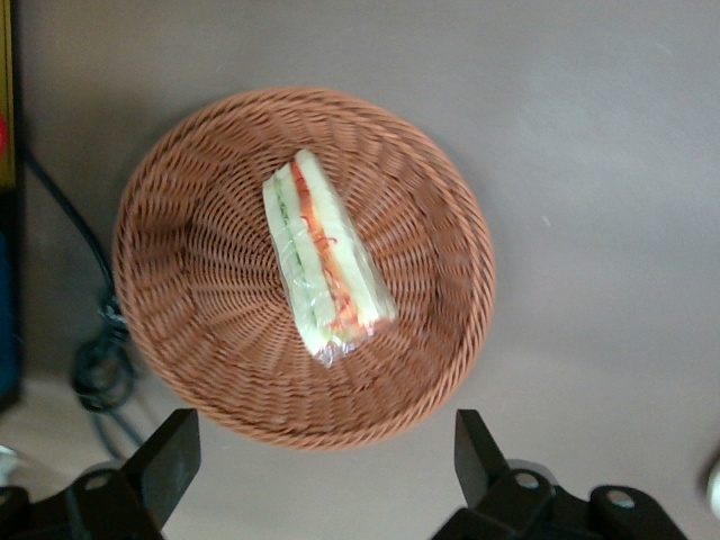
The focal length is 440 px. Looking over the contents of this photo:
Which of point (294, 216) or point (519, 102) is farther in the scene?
point (519, 102)

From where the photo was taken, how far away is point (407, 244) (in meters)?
0.35

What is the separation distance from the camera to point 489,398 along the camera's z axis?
41.6 cm

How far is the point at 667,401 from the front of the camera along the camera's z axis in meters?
0.40

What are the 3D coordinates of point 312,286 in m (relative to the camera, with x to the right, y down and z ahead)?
(-0.031, 0.006, 0.269)

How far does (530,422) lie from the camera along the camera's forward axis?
422 millimetres

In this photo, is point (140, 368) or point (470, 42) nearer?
point (470, 42)

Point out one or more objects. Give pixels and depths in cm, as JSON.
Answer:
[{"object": "sandwich", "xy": [327, 259], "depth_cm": 27.5}, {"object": "basket", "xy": [204, 326], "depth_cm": 39.6}]

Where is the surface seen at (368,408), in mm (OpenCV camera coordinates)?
(5, 116, 382)

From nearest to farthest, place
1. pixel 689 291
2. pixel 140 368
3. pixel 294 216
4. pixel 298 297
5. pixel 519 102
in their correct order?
pixel 298 297 < pixel 294 216 < pixel 519 102 < pixel 689 291 < pixel 140 368

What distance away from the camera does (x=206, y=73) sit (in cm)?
33.6

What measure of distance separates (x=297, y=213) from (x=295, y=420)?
196 millimetres

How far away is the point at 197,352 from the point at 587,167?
1.183 feet

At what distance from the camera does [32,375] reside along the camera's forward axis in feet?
1.46

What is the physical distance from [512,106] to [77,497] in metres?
0.34

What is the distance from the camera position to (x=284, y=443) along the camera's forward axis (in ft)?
1.25

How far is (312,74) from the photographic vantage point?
0.33 m

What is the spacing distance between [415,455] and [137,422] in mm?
293
